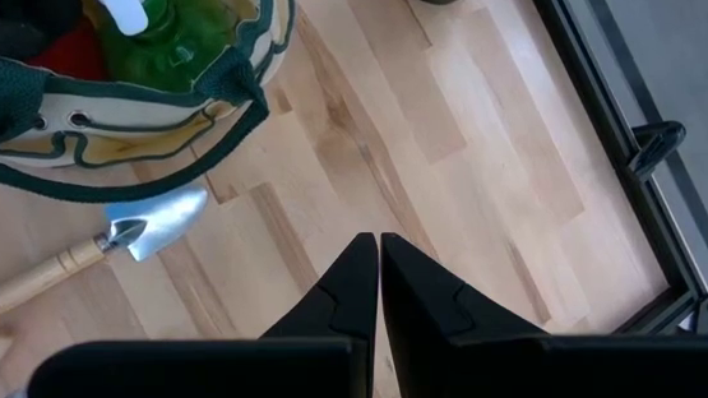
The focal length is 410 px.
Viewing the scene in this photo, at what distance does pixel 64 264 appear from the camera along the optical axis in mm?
276

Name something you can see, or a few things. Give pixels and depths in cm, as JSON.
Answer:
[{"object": "green spray bottle", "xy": [163, 13], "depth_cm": 21.8}]

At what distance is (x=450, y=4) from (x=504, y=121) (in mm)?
122

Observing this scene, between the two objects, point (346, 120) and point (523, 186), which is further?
point (523, 186)

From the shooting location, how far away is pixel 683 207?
161.0cm

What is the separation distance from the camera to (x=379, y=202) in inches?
14.06

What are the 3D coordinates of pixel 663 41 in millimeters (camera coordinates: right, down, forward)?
(1245, -633, 1653)

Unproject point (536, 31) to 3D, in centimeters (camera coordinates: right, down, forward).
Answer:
(18.3, -16.8, 41.1)

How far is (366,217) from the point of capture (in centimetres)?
35.3

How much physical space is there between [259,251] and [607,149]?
0.356m

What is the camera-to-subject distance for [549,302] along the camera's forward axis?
1.296ft

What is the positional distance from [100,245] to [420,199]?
251 mm

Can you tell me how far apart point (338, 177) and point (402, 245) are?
254 millimetres

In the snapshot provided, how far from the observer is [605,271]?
0.414m

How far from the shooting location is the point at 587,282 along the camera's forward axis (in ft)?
1.336

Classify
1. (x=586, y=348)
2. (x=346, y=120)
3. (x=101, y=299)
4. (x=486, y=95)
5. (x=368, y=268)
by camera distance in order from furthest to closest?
(x=486, y=95)
(x=346, y=120)
(x=101, y=299)
(x=368, y=268)
(x=586, y=348)

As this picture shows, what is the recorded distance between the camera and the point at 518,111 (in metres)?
0.400

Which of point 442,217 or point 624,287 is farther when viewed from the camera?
point 624,287
